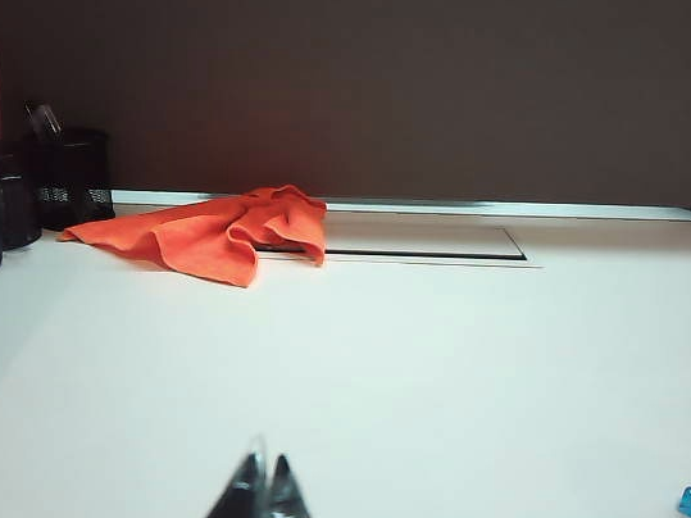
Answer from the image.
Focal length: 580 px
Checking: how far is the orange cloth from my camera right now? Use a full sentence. In camera coordinates, the orange cloth has a depth of 61.0 cm.
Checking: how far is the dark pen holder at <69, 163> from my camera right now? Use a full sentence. In camera coordinates, the dark pen holder at <69, 163> has a depth of 63.8 cm.
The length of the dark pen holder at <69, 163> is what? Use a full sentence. In the real world, the longest dimension of the dark pen holder at <69, 163> is about 10.9 cm.
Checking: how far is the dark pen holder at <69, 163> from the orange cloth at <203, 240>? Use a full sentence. A straight line from the dark pen holder at <69, 163> to the orange cloth at <203, 240> would be 17.5 cm long.
